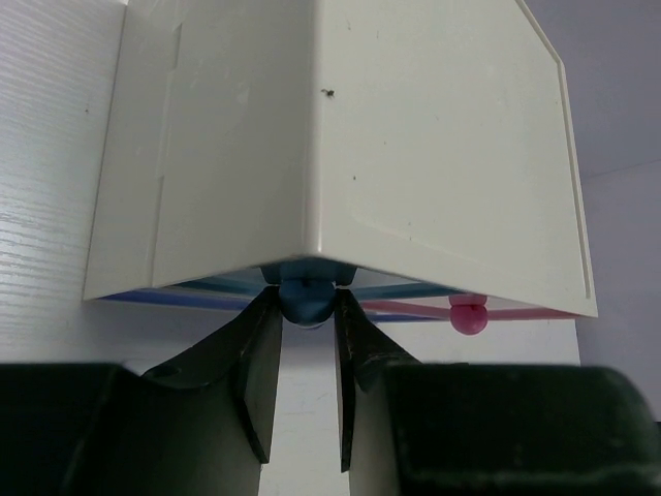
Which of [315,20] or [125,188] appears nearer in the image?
[315,20]

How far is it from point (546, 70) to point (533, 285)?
0.476 ft

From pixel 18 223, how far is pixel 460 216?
0.19 m

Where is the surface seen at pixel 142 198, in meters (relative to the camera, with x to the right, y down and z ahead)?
(-0.069, -0.020, 0.155)

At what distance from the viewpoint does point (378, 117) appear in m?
0.11

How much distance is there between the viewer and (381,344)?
0.09 meters

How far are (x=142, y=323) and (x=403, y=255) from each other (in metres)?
0.16

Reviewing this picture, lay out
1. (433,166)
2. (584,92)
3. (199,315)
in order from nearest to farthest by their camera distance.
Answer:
(433,166) < (199,315) < (584,92)

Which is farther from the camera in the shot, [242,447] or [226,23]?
[226,23]

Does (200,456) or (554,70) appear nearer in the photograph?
(200,456)

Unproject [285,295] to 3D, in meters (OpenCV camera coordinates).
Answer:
(-0.012, 0.014, 0.131)

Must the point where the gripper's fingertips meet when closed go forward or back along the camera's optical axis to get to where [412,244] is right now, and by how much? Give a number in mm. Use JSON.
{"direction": "back", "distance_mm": 39}

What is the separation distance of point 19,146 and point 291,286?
0.15m

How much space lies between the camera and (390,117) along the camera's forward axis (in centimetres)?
11.2

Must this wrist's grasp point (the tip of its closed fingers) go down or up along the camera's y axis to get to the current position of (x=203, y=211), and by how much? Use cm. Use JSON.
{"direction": "up", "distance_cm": 2.8}

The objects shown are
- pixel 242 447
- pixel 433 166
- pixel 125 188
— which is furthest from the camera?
pixel 125 188

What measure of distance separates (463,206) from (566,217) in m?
0.13

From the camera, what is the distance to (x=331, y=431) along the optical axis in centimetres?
29.2

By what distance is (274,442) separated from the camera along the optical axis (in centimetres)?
25.7

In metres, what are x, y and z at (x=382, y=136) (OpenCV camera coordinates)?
(0.016, -0.031, 0.108)

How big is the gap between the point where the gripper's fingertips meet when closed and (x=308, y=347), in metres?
0.15

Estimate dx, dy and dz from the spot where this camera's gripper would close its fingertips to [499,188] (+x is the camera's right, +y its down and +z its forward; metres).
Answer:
(0.076, -0.042, 0.013)

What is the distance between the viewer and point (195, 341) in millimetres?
230

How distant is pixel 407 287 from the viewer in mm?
162

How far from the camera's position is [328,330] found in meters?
0.31

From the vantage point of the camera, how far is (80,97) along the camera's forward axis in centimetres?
20.6

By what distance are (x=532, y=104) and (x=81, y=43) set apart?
238 mm
